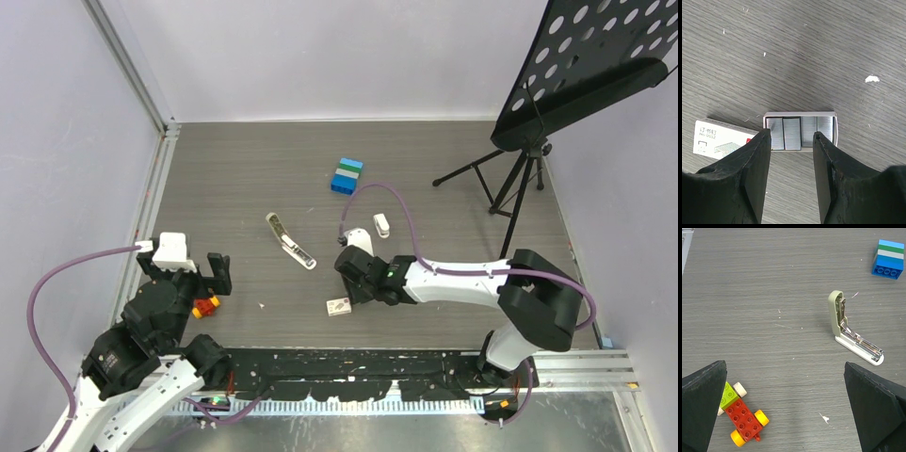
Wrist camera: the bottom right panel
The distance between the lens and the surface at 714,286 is 0.484m.
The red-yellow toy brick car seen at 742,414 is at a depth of 0.328m.
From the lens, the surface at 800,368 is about 0.399m away.
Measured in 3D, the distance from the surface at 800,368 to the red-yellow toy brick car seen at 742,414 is 0.138m.
